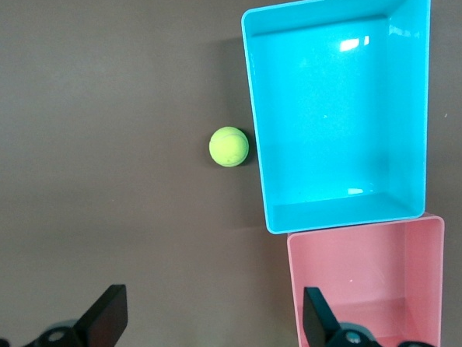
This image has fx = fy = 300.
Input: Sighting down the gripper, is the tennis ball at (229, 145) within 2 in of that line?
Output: No
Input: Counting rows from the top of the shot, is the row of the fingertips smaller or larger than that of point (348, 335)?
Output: Smaller
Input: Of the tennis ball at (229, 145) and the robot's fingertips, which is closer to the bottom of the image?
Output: The robot's fingertips
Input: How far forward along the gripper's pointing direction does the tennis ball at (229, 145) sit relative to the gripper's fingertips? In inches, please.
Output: 13.5
